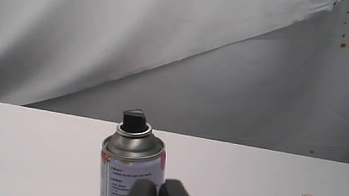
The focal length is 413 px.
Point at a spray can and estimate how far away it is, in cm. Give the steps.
Pixel: (129, 174)
Edge pixels: (100, 169), (164, 170)
Apparent size = sqrt((164 - 100)**2 + (170 - 169)**2) = 64 px
Actual size ~ 5.6 cm
Distance = focal length * actual size / apparent size = 413 * 5.6 / 64 = 36.1 cm
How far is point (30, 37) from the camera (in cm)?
101.9
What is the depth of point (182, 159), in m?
0.652
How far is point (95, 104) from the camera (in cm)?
106.9
